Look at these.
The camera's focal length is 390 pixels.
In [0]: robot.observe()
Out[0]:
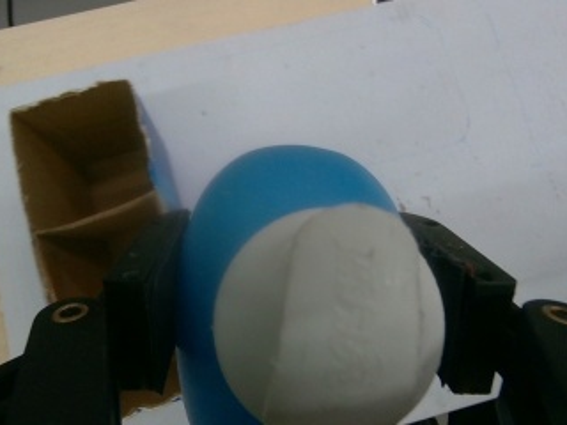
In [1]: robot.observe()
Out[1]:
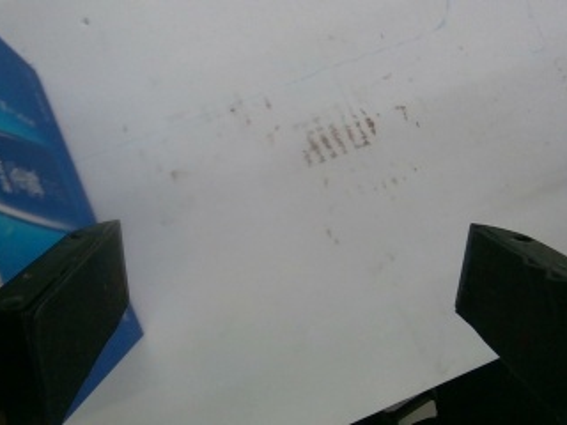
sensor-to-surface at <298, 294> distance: 34cm
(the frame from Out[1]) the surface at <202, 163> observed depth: 33cm
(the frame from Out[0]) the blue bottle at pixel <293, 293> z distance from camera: 6cm
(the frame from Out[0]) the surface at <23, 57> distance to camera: 46cm
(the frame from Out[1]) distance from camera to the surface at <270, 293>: 34cm
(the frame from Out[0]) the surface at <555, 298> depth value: 49cm
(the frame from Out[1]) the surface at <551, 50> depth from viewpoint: 39cm
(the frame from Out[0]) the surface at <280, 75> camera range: 48cm
